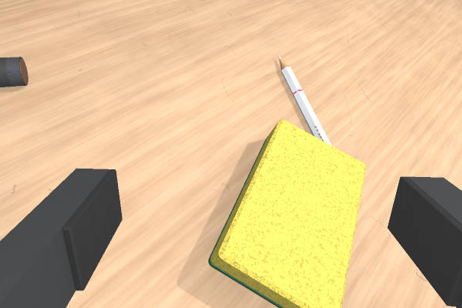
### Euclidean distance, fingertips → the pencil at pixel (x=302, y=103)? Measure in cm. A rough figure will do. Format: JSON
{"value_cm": 14}

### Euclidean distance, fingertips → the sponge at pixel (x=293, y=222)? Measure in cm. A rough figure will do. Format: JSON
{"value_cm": 6}

